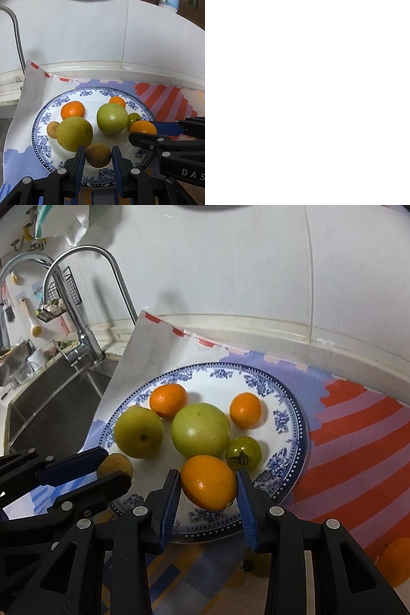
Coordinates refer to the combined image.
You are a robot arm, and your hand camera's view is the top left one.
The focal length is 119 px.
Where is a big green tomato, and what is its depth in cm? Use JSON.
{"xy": [112, 118], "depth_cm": 16.6}
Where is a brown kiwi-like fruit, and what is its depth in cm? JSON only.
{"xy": [98, 155], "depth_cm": 11.2}
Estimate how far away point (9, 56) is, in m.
0.236
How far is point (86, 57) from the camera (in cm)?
27.8
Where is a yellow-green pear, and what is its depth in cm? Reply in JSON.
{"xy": [74, 133], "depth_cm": 14.1}
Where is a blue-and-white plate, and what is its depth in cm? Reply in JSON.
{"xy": [42, 121], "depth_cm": 19.7}
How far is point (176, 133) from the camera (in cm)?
14.5
